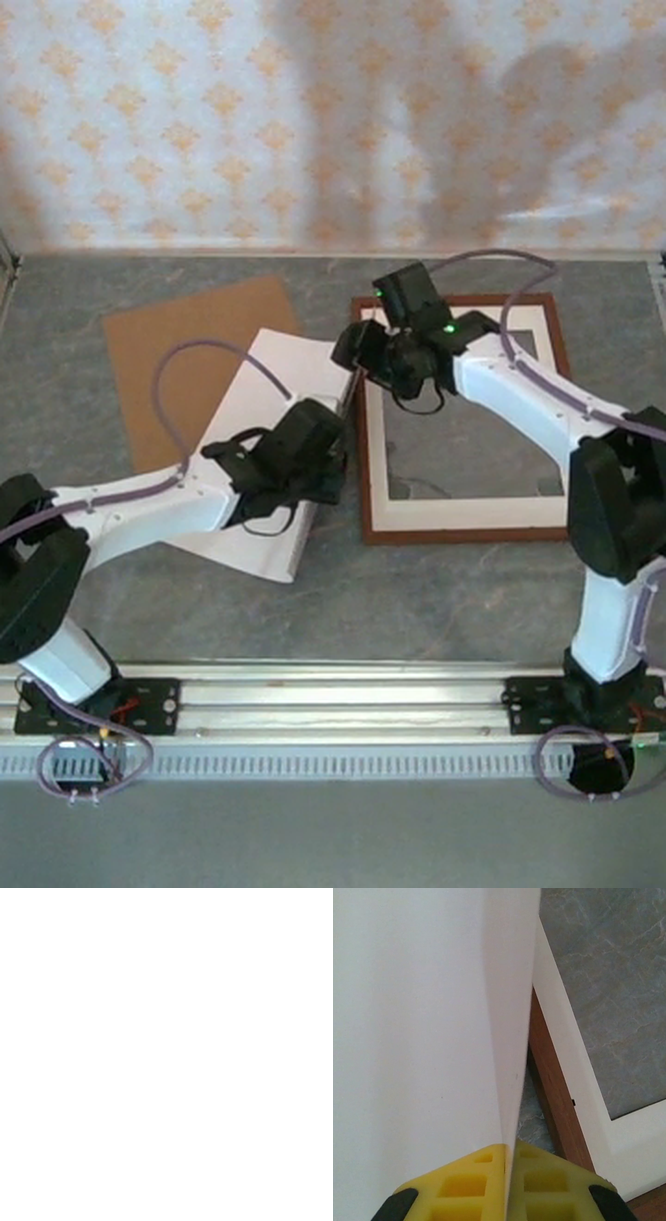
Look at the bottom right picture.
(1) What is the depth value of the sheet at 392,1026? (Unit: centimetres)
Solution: It's about 16.5 cm away.
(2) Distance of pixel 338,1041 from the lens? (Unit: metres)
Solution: Depth: 0.158 m.
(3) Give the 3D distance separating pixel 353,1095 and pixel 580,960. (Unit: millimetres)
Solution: My estimate is 176 mm.
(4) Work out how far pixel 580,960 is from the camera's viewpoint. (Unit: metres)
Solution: Around 0.199 m.
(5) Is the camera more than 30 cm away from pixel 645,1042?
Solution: no
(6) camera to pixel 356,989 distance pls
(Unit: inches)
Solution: 6.5 in or so.
